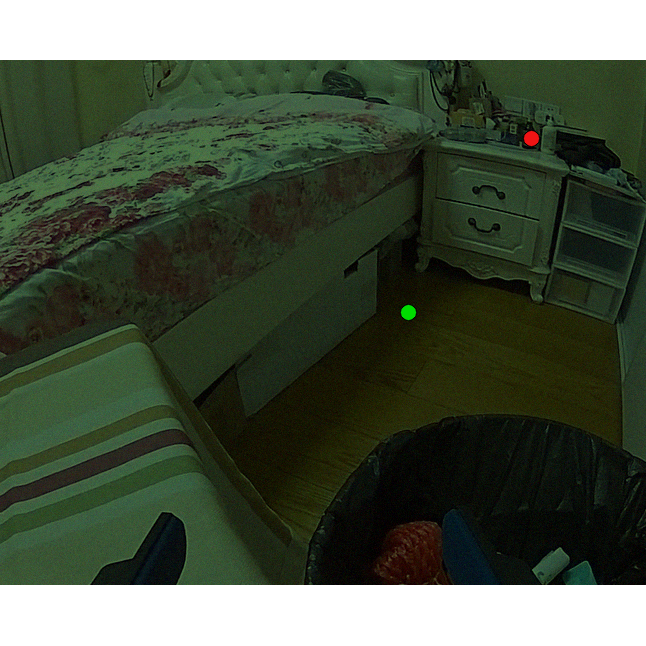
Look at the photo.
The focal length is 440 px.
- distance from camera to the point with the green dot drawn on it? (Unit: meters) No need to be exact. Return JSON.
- {"value_m": 1.5}
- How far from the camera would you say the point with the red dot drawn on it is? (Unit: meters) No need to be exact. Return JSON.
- {"value_m": 1.5}
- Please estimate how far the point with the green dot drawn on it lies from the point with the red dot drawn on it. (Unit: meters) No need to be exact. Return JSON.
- {"value_m": 0.9}
